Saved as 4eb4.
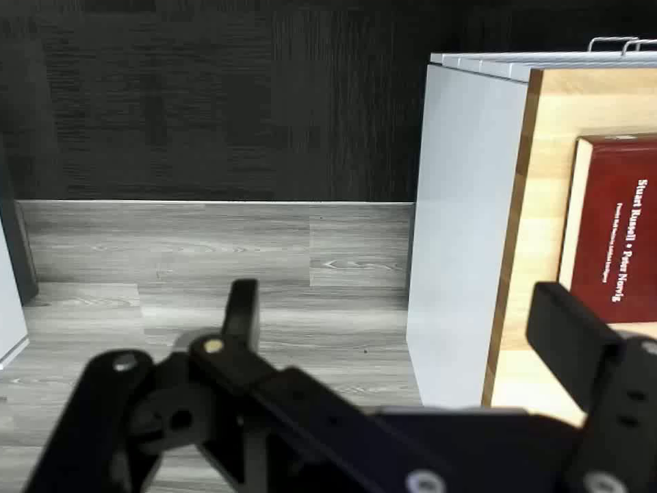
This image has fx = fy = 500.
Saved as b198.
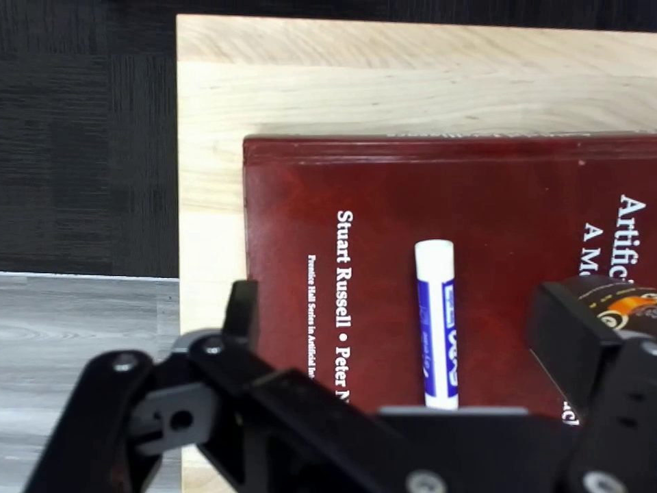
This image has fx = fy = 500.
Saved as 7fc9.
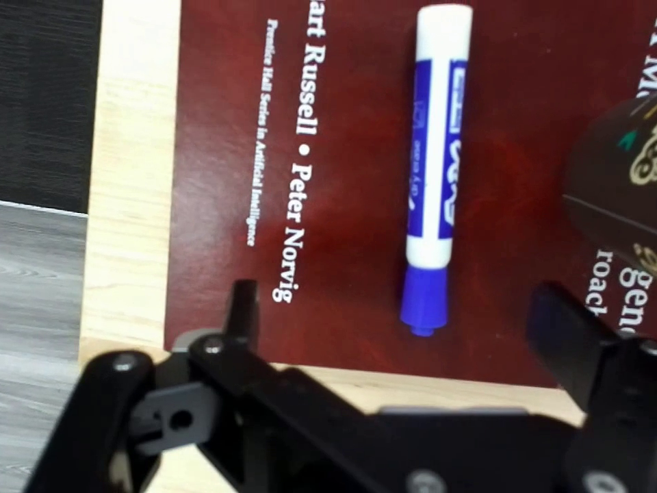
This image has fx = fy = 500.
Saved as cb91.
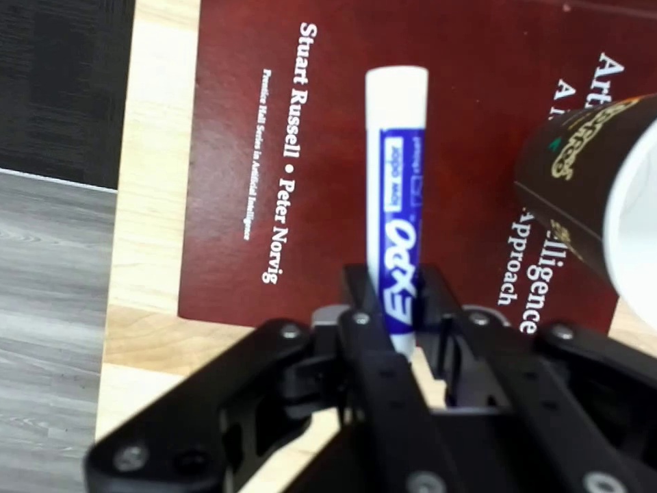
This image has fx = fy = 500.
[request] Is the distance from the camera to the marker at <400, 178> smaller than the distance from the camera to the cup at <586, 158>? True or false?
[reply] true
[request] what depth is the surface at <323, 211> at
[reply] about 0.27 meters
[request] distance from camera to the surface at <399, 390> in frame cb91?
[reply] about 0.09 meters
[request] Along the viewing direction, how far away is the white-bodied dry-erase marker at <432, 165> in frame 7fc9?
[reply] about 0.19 meters
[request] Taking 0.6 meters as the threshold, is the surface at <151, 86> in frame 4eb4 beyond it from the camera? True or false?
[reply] true
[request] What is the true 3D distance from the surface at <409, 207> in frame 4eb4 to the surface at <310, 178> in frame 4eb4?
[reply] about 0.30 meters
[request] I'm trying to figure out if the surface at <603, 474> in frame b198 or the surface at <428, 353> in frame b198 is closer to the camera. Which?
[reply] the surface at <603, 474> in frame b198
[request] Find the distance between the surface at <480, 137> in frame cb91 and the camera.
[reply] about 0.26 meters
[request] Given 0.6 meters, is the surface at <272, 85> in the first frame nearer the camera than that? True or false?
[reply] false
